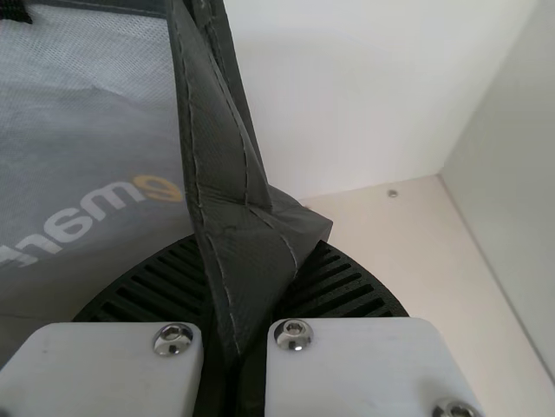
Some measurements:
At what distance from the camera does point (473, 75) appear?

39.0 centimetres

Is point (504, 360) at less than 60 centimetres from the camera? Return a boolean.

true

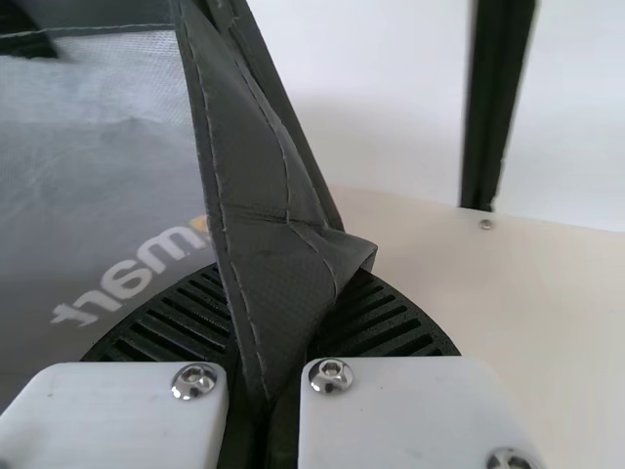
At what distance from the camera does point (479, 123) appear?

35.5 centimetres

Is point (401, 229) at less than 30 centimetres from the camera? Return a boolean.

false

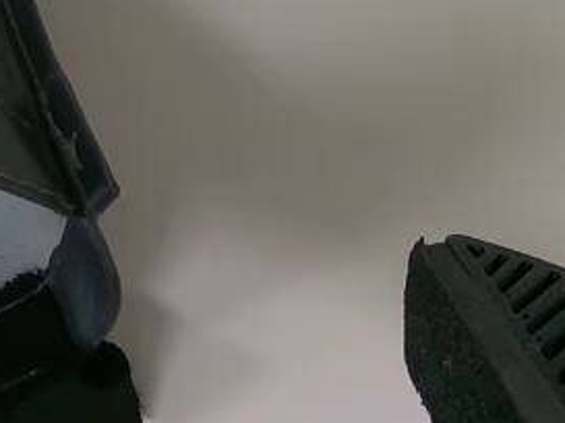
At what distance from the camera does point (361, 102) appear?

25.0 centimetres

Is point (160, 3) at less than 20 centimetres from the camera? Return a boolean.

false

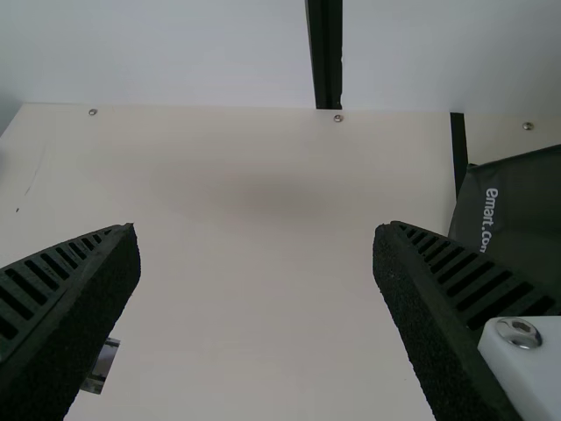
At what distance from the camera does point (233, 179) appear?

49.6 centimetres

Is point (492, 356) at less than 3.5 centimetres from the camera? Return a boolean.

false

